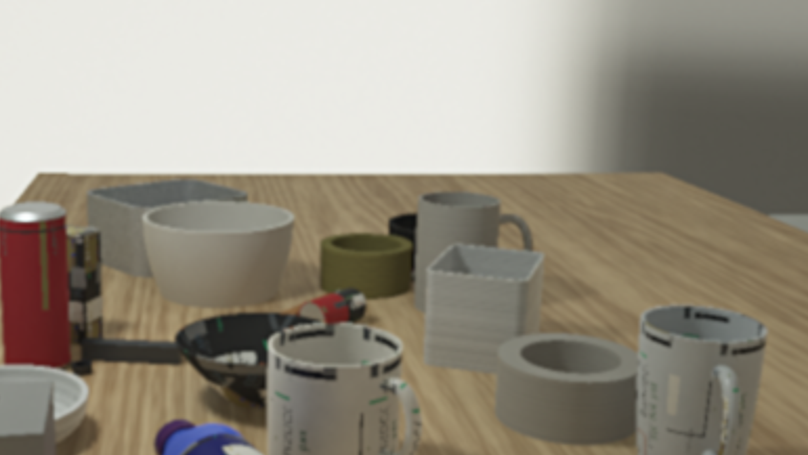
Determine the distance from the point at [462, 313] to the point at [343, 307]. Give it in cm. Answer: 14
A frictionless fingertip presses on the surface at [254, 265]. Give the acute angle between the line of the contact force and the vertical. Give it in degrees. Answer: 79
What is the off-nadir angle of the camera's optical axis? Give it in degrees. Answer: 77
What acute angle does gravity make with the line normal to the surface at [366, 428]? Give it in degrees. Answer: 90
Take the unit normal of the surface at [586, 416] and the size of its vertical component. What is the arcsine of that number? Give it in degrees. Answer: 0
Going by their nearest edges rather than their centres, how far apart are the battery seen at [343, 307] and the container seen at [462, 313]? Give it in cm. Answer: 8
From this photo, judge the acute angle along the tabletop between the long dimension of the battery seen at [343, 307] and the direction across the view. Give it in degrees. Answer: 54
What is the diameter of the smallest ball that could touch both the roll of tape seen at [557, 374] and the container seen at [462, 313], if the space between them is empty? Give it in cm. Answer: 3
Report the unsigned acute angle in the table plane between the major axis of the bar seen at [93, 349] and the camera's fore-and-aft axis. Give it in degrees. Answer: 89
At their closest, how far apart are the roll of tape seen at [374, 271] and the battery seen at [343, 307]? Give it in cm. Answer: 7
